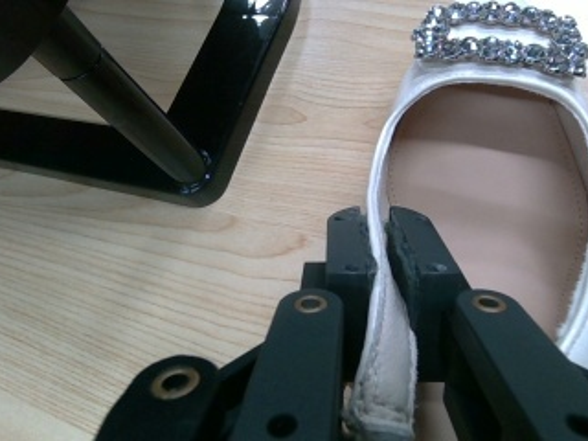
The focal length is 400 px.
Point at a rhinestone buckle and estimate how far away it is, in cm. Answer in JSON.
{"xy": [559, 59], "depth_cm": 11.3}
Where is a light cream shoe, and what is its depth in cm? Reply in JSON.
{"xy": [491, 162], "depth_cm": 16.3}
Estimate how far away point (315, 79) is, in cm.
19.8
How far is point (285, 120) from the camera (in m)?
0.191
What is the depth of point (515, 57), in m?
0.114
